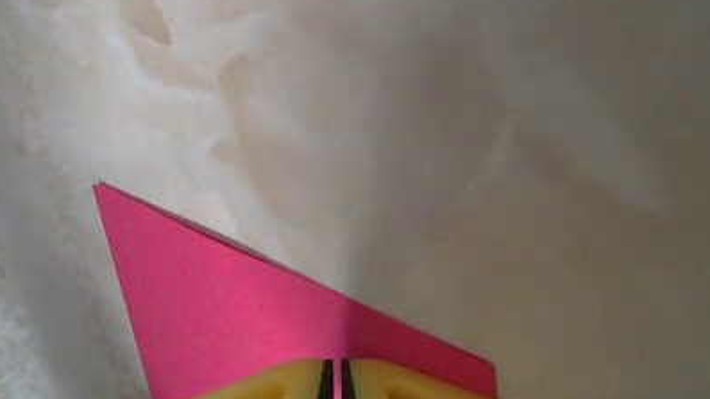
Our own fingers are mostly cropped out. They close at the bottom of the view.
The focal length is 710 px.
1. Would the hand remain short of the pink paper located at (x=217, y=314) following a 1 centimeter forward move along its axis?
yes
2. Work out how far left or right the pink paper located at (x=217, y=314) is from the claw. Roughly is fine.
2 centimeters left
